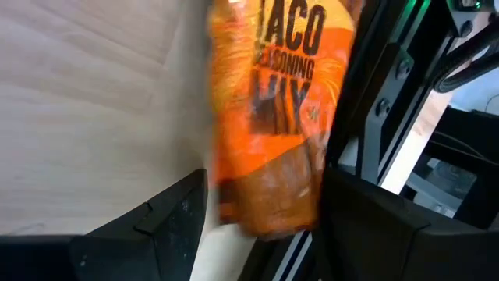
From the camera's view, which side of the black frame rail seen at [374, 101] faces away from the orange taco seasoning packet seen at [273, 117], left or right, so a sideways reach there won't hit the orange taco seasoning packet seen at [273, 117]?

right

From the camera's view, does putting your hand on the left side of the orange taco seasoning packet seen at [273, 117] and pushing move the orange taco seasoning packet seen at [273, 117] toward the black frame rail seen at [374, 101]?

yes

